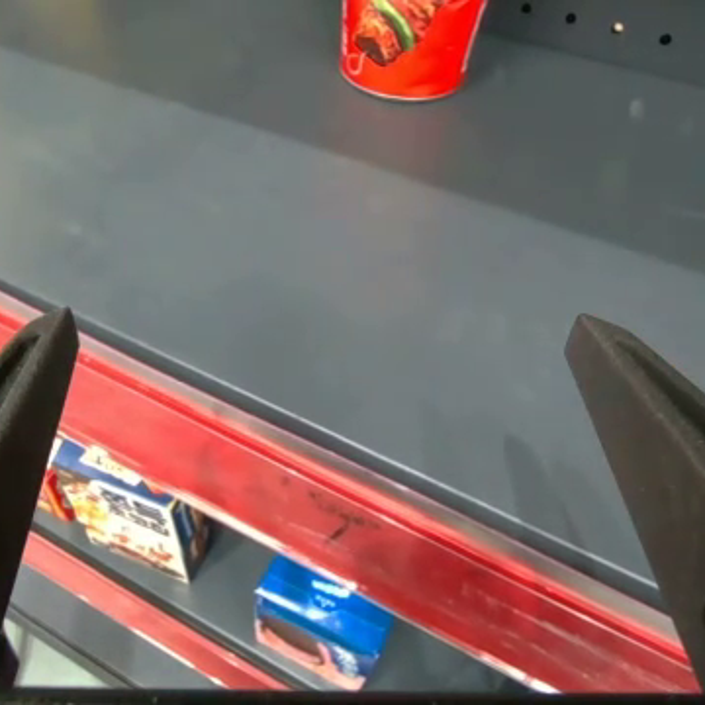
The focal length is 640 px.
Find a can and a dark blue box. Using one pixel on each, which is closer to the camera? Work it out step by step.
Can: pixel (408, 38), depth ≈ 31.2 cm
Dark blue box: pixel (320, 623), depth ≈ 42.8 cm
Depths: 31.2 < 42.8
Answer: can
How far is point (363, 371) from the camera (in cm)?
23.0
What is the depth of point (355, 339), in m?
0.238
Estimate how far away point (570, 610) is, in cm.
18.4
